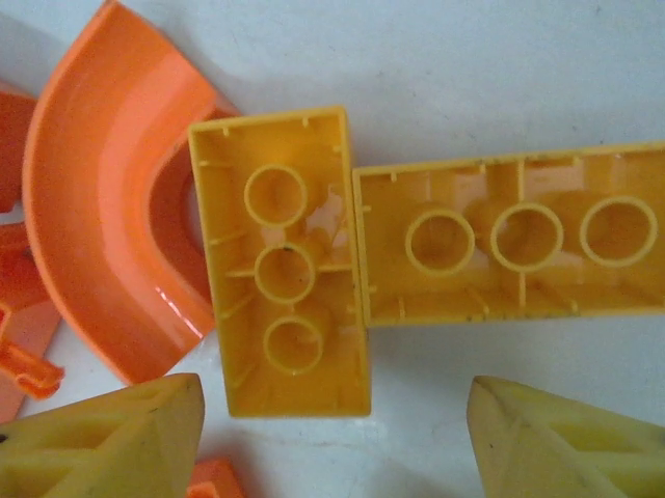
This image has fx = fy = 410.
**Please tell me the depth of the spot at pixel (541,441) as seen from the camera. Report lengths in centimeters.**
Looks like 6.4 cm.

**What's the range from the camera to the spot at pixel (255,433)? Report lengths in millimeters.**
Roughly 116 mm.

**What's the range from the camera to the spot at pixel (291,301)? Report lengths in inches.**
The spot at pixel (291,301) sits about 3.2 in away.

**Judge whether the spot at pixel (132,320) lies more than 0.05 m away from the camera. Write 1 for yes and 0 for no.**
1

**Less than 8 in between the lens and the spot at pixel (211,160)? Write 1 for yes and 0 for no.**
1

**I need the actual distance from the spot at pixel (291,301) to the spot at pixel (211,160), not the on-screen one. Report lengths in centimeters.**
Estimated: 3.3 cm.

